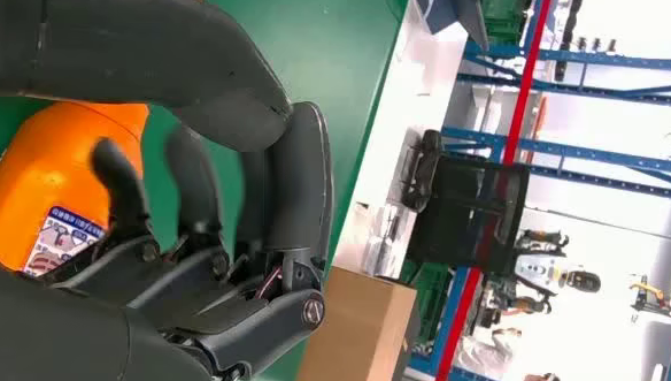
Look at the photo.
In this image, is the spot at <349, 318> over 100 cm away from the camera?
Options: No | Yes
No
